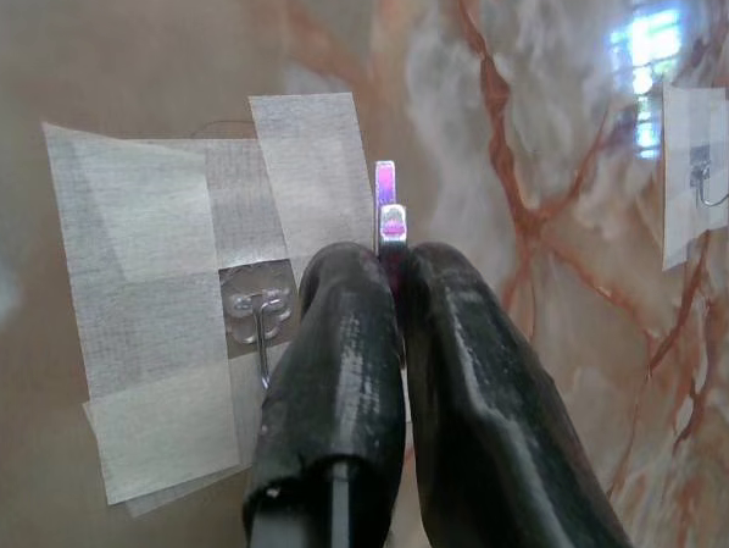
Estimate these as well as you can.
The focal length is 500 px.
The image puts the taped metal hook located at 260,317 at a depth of thirteen centimetres.
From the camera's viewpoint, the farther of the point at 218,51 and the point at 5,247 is the point at 218,51.
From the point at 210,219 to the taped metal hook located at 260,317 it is three centimetres.
